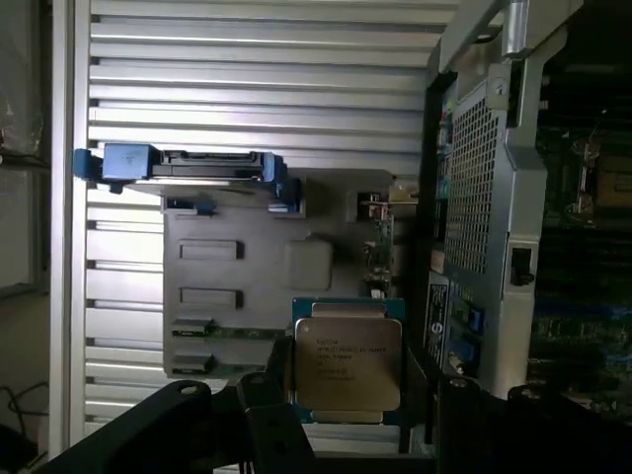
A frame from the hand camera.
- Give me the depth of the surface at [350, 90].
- 36.5 centimetres
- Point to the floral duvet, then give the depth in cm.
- Not found
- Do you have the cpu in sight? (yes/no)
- Yes
